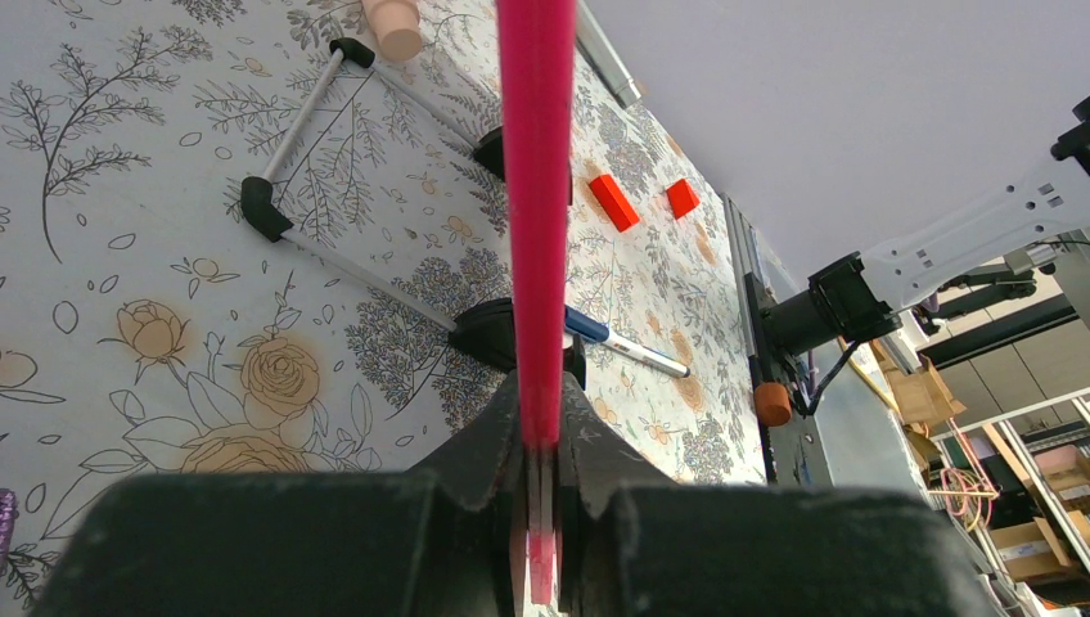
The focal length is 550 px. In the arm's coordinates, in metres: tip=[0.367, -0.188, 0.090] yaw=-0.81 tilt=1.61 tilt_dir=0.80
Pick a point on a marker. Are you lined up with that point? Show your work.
Marker: at (584, 321)
Where the gripper would land if lowered vertically: (377, 485)
Error right in the picture ≈ 0.103 m
Error up in the picture ≈ 0.138 m
Picture right, in the arm's axes = (cos(yaw), sin(yaw)) = (cos(-0.81), sin(-0.81)) = (0.689, -0.724)
Picture up, in the arm's axes = (-sin(yaw), cos(yaw)) = (0.724, 0.689)
Move = error right * picture right + error up * picture up = 0.103 * (0.689, -0.724) + 0.138 * (0.724, 0.689) = (0.171, 0.021) m
New position = tip + move = (0.367, -0.188) + (0.171, 0.021) = (0.538, -0.167) m
Length of the move = sqrt(0.171^2 + 0.021^2) = 0.172 m
Lined up (within 0.02 m)? 0.172 >= 0.02, so no
